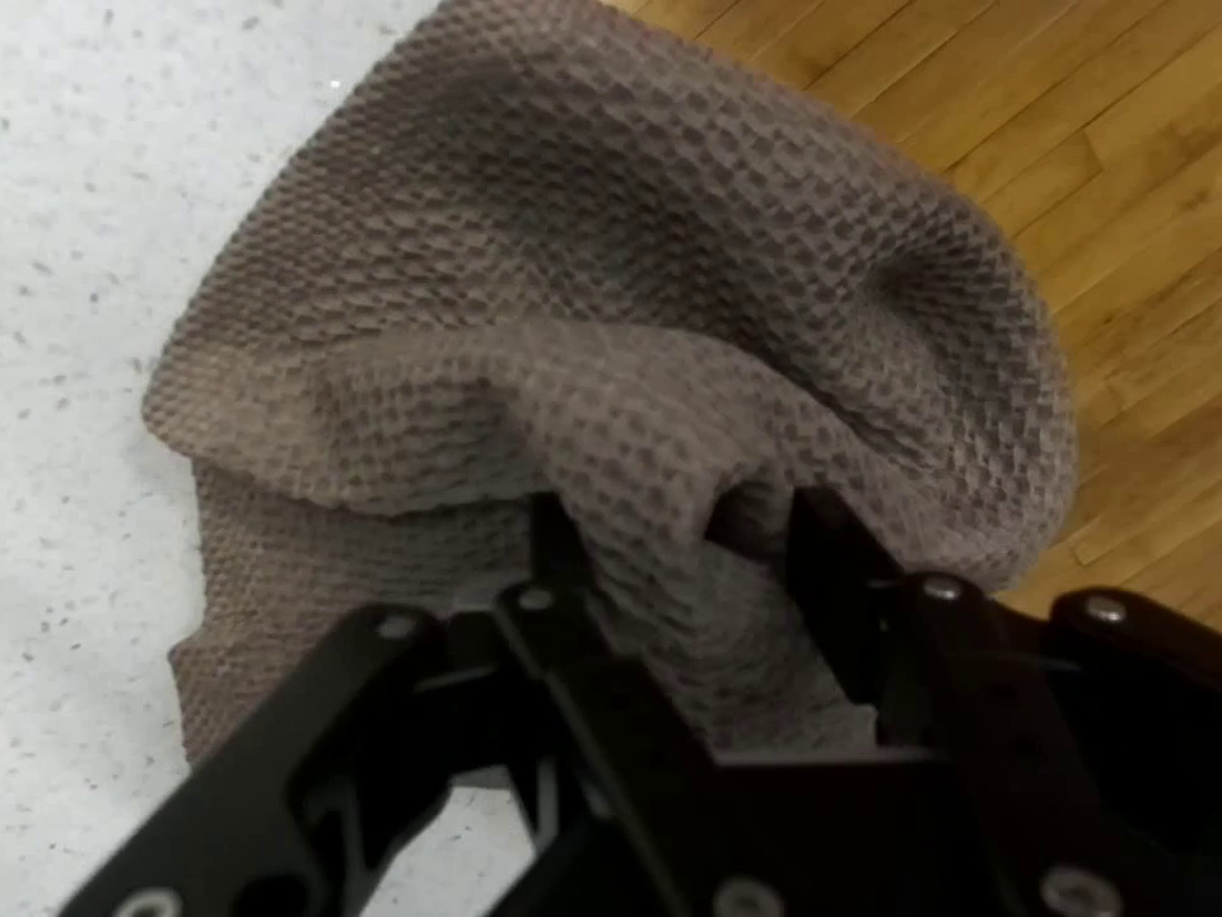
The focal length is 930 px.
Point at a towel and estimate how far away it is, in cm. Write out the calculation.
Pixel: (584, 229)
Opposite edges: (147, 388), (1063, 365)
Apparent size = √((1063 - 147)² + (388 - 365)²) = 916 px
Real size ≈ 17.4 cm
Distance from the camera = focal length × real size / apparent size = 930 × 17.4 / 916 = 17.7 cm
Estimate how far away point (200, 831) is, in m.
0.086
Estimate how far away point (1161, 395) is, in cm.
106.1
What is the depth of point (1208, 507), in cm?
112.2
